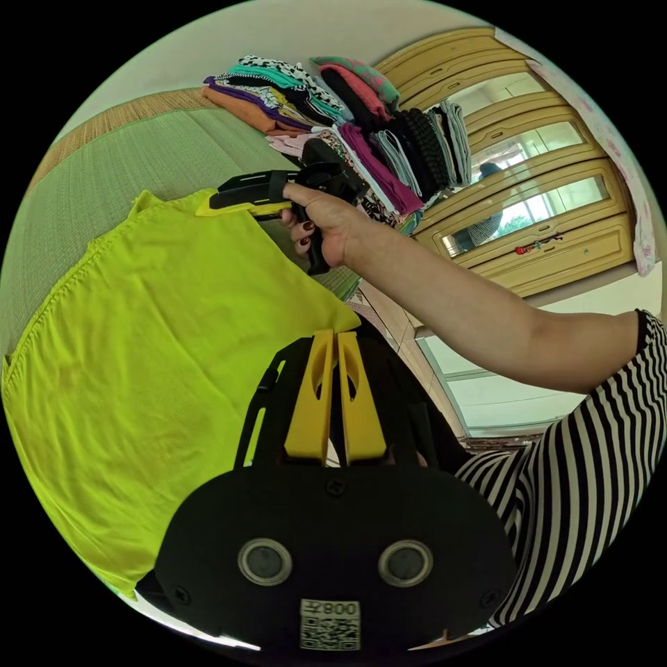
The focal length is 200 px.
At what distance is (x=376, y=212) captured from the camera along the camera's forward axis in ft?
3.205

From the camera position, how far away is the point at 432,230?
1.804 meters

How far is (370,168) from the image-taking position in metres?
0.856

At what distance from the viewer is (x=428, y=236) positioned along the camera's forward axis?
1.881 m

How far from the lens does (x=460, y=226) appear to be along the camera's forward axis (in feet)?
5.382

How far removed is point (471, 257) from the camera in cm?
177.4

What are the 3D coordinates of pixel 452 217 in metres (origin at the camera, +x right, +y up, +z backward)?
(1.240, 1.284, -1.601)

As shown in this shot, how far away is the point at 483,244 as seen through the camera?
1652 mm

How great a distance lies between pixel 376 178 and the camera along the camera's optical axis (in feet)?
2.923

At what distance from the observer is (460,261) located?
6.125 ft
